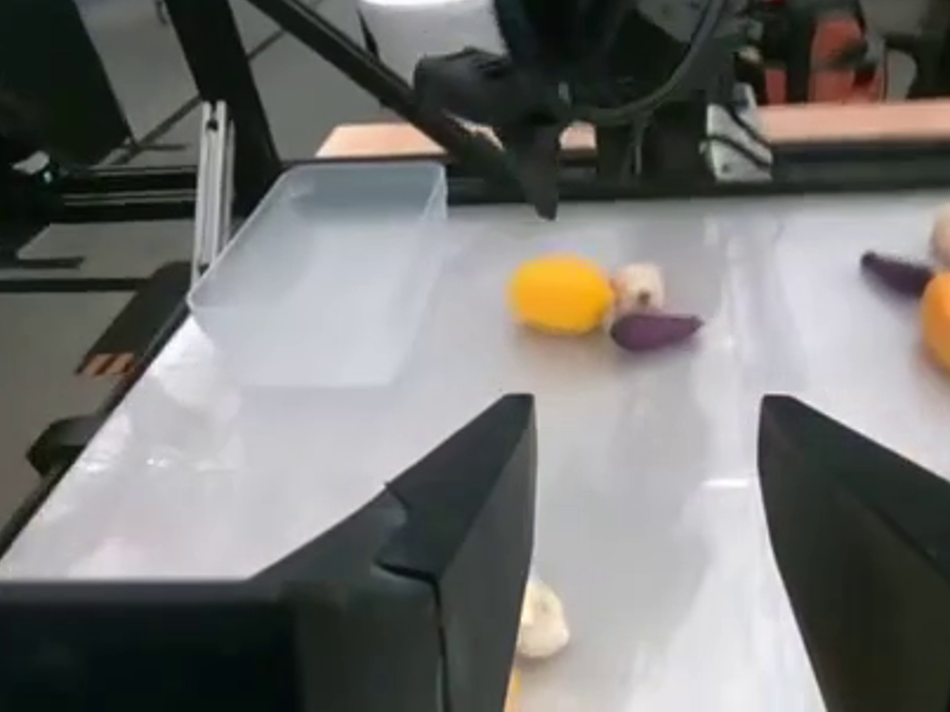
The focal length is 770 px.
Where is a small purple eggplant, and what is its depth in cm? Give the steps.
Location: (649, 331)
Edges: (611, 331), (696, 331)
Apparent size = 696 - 611 = 85 px
Physical size ≈ 5.5 cm
Depth = focal length * physical size / apparent size = 770 * 5.5 / 85 = 49.8 cm
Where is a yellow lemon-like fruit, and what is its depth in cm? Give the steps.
Location: (559, 284)
Edges: (510, 294), (611, 294)
Apparent size = 611 - 510 = 101 px
Physical size ≈ 6.7 cm
Depth = focal length * physical size / apparent size = 770 * 6.7 / 101 = 51.1 cm
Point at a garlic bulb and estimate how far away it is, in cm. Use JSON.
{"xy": [543, 637], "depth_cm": 32.0}
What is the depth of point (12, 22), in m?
2.55
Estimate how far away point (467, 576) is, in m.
0.07
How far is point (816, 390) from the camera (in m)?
0.45
